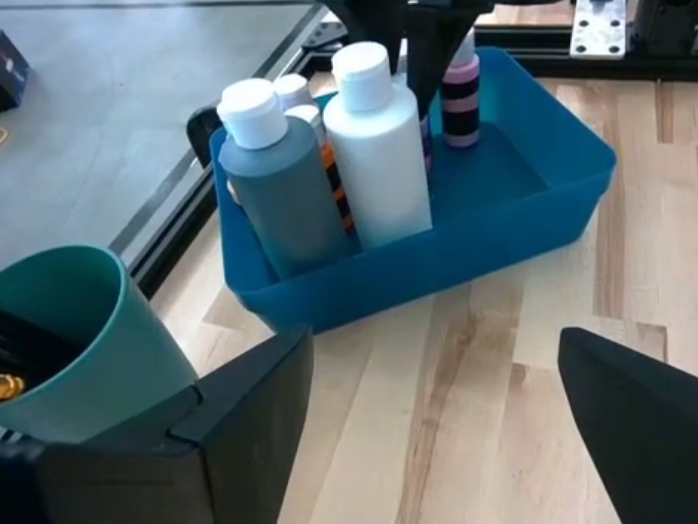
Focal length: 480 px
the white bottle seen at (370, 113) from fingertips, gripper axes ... Left by 2.2 cm, then up by 4.3 cm, then forward by 15.2 cm
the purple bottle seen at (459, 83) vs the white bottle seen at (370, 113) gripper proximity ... The white bottle
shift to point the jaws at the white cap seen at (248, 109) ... Left by 7.5 cm, then up by 4.6 cm
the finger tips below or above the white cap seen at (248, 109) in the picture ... Below
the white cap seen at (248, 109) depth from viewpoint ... 21.4 cm
